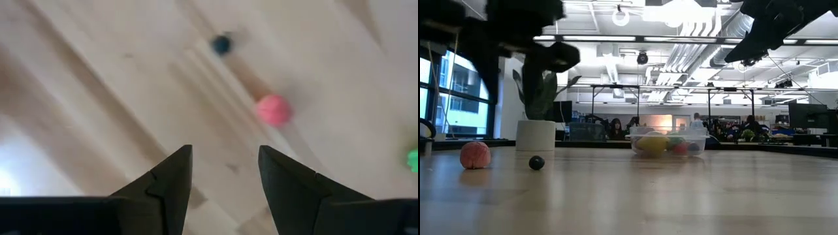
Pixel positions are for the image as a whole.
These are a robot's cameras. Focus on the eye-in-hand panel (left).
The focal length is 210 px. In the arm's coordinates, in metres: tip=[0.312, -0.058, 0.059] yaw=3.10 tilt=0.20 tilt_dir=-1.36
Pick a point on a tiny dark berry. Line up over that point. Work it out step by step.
Tiny dark berry: at (221, 43)
Spot straight below the gripper: (227, 129)
Gap right in the image ≈ -0.005 m
Gap up in the image ≈ 0.068 m
Image right, in the arm's axes = (cos(yaw), sin(yaw)) = (cos(3.10), sin(3.10)) = (-0.999, 0.042)
Image up, in the arm's axes = (-sin(yaw), cos(yaw)) = (-0.042, -0.999)
Move = gap right · image right + gap up · image up = -0.005 · (-0.999, 0.042) + 0.068 · (-0.042, -0.999) = (0.002, -0.068) m
New position = tip + move = (0.312, -0.058) + (0.002, -0.068) = (0.314, -0.126) m
Length of the move = √(0.002² + (-0.068)²) = 0.068 m
Lined up already (within 0.02 m)? 0.068 ≥ 0.02, so no
